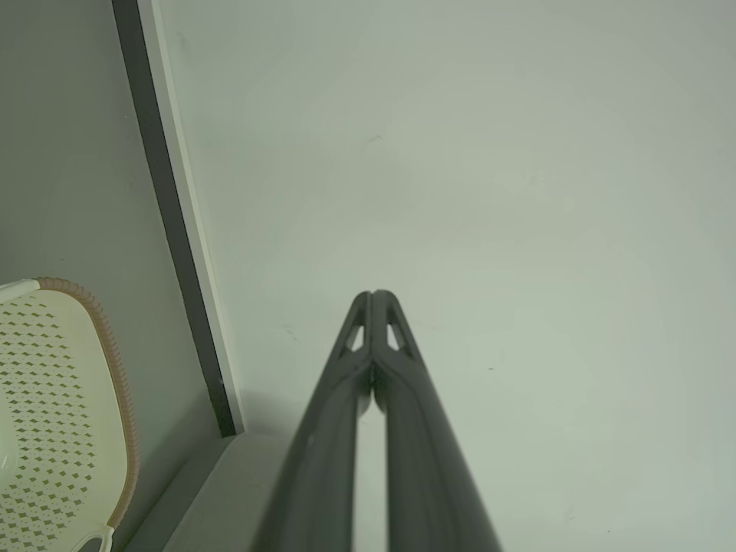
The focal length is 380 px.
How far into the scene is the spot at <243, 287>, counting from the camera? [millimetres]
639mm
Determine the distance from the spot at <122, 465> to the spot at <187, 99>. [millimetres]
460mm
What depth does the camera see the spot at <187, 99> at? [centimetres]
50.3cm
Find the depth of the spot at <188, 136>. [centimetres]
52.6cm
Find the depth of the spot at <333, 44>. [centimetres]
45.3cm
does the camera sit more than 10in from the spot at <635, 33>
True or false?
true
